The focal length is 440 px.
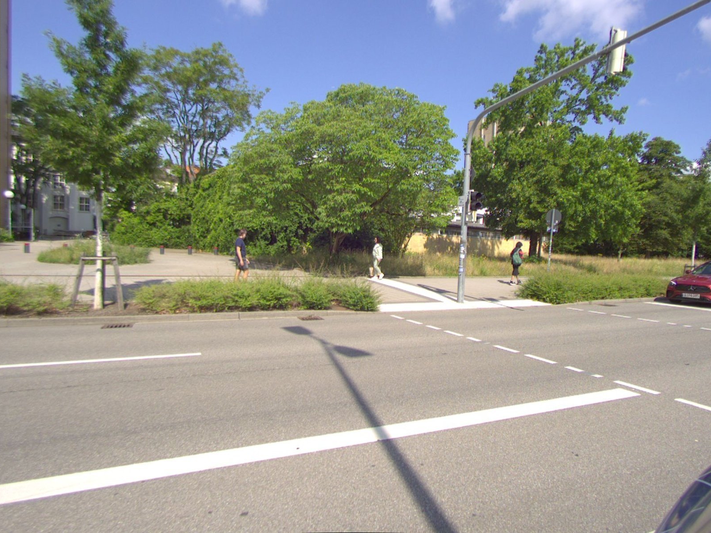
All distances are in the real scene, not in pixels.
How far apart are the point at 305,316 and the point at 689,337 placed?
764cm

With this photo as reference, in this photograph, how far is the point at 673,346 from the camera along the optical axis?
7.49 m

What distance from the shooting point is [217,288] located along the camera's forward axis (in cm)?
985

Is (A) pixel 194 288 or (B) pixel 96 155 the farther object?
(A) pixel 194 288

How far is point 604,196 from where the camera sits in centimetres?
2365

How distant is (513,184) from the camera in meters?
26.3

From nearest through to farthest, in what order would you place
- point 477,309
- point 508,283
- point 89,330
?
point 89,330 < point 477,309 < point 508,283

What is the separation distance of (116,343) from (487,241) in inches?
1472

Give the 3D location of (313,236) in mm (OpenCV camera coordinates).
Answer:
(-2558, -1780, 27256)

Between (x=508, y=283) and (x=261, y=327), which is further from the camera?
(x=508, y=283)

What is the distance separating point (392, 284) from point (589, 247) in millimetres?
37668

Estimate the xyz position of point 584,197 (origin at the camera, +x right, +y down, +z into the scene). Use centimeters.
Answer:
(1242, -358, 2386)

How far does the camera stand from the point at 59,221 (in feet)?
251

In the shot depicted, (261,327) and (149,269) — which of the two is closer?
(261,327)

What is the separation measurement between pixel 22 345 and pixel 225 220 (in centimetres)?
2078

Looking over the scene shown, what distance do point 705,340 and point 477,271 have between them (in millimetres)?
13087

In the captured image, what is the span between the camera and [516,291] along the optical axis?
50.3 feet

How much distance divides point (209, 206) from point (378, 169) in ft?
61.9

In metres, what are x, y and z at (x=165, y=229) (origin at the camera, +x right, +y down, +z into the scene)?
(-16.61, -3.12, 38.50)

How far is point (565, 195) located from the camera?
2355cm

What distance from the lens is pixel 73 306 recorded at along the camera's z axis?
8.77 m

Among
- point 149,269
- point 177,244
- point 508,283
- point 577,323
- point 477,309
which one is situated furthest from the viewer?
point 177,244

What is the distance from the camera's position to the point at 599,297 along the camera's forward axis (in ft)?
48.3
